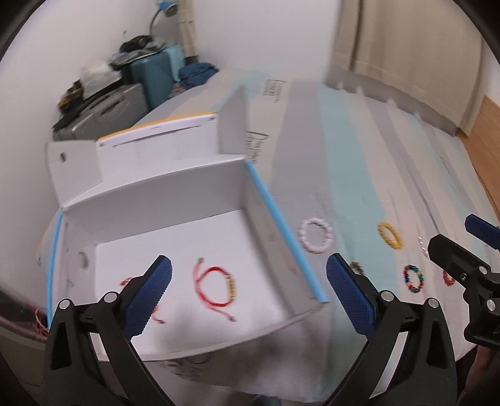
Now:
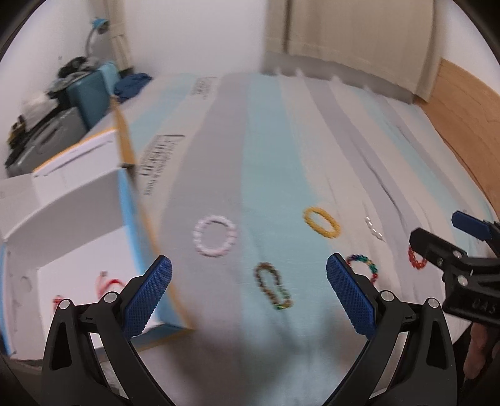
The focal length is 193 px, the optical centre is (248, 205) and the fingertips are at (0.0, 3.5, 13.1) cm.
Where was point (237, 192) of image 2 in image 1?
[329, 200]
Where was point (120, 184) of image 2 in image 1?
[256, 176]
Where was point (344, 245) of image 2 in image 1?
[404, 257]
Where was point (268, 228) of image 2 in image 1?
[355, 235]
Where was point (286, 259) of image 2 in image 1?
[368, 262]
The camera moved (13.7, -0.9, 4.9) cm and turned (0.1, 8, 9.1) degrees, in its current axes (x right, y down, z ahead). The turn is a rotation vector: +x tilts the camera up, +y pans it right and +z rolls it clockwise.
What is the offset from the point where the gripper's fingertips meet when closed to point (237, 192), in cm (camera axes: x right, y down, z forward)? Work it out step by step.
Match in image 1: (329, 200)
Lens distortion: too large to triangulate
Estimated depth: about 36.7 cm
Right of the camera = (x - centre x) * depth / focal length = (237 - 248) * 36.7 / 193 = -2.1 cm
Down from the camera = (y - centre y) * depth / focal length = (192 - 205) * 36.7 / 193 = -2.5 cm
From the fingertips = (right, down, depth) - fingertips = (-2.1, -2.5, 36.7) - (0.0, 3.5, 13.1) = (-2.1, -6.0, 23.6) cm
Between the fingers? no
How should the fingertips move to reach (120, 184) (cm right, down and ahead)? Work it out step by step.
Match in image 1: (256, 176)
Lens distortion: too large to triangulate
Estimated depth: about 21.3 cm
Right of the camera: about -17.0 cm
Down from the camera: about -2.8 cm
From the fingertips = (right, down, depth) - fingertips = (-17.0, -2.8, 21.3) - (0.0, 3.5, 13.1) = (-17.0, -6.3, 8.2) cm
Between the fingers? no
